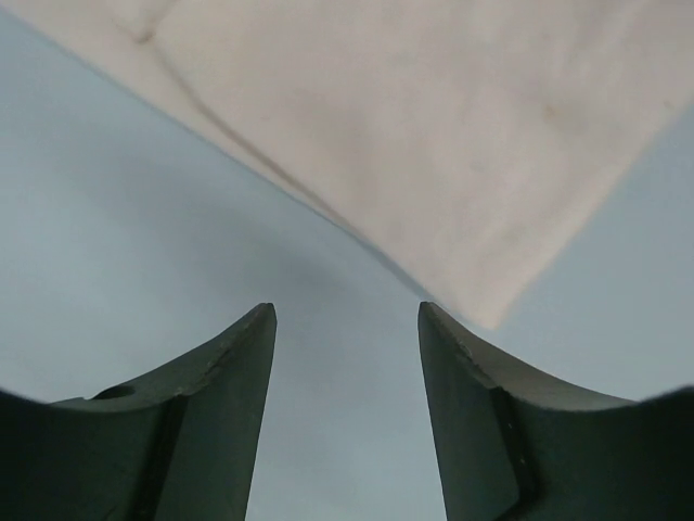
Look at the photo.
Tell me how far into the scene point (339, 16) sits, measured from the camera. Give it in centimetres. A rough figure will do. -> Approx. 21 centimetres.
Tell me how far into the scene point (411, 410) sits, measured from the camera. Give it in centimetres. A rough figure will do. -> Approx. 24 centimetres.
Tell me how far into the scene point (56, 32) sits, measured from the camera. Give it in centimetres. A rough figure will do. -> Approx. 24 centimetres.
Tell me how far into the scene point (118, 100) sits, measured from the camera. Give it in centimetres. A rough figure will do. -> Approx. 24 centimetres.
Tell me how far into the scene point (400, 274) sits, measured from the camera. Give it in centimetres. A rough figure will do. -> Approx. 23 centimetres.
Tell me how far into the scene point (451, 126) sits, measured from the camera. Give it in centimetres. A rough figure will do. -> Approx. 21 centimetres.
